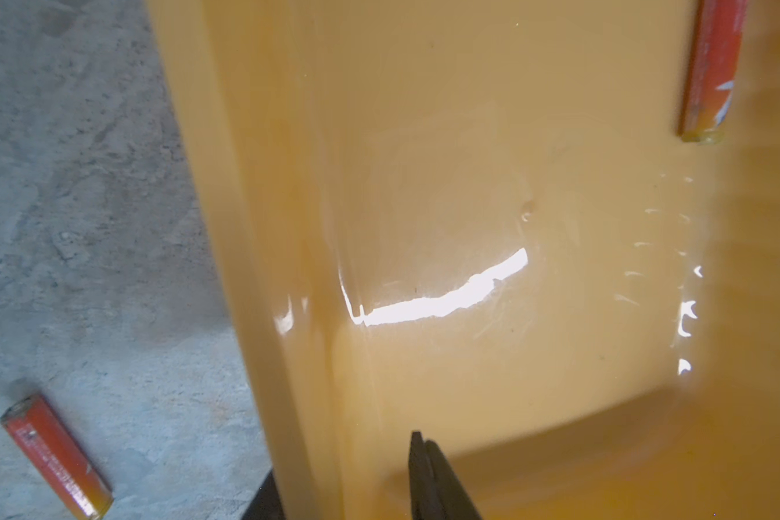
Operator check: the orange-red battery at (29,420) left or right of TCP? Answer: left
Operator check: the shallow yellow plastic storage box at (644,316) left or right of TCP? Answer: right
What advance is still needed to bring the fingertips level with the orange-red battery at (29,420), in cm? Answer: about 1.7 cm
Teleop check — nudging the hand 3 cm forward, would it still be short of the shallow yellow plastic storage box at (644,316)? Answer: yes
